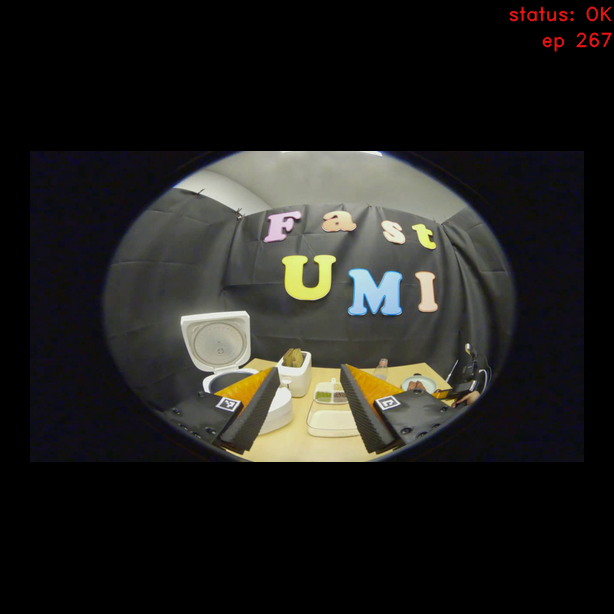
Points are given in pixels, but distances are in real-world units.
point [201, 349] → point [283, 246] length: 93.0 cm
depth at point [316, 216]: 87.9 cm
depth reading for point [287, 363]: 60.7 cm
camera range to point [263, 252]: 96.7 cm
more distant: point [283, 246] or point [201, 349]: Point [283, 246]
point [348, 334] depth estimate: 89.2 cm
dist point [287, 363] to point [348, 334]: 48.1 cm
